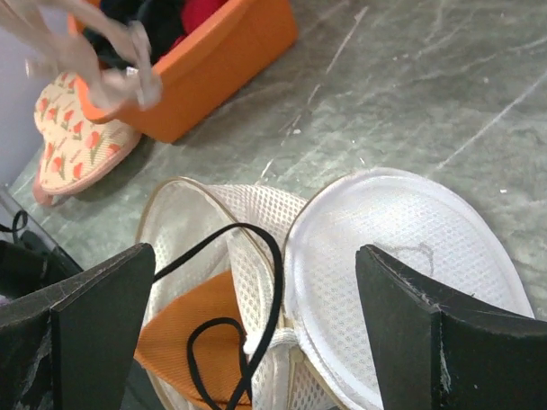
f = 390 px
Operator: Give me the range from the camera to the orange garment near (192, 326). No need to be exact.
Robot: The orange garment near (192, 326) sits about 27 centimetres away.
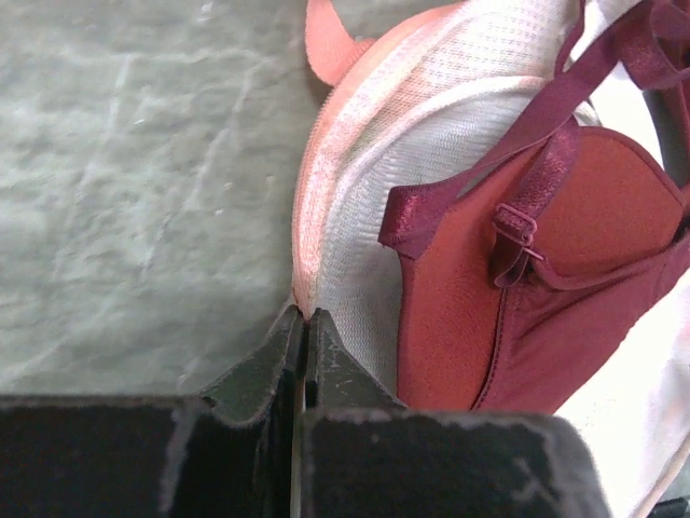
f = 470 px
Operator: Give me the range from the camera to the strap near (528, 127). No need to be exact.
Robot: The strap near (528, 127) sits about 15 centimetres away.
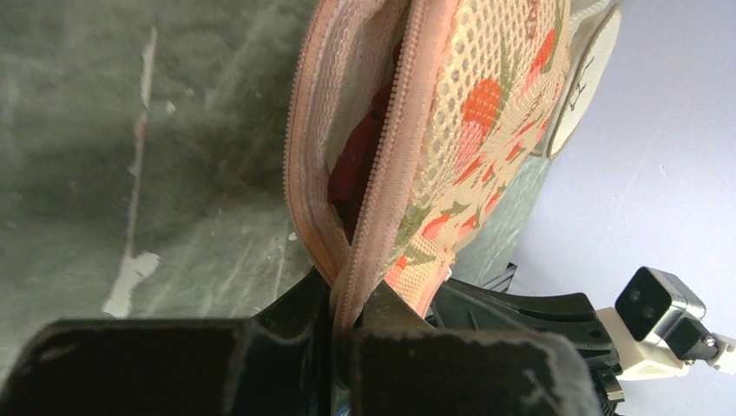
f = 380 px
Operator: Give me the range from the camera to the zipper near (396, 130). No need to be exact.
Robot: The zipper near (396, 130) sits about 8 centimetres away.
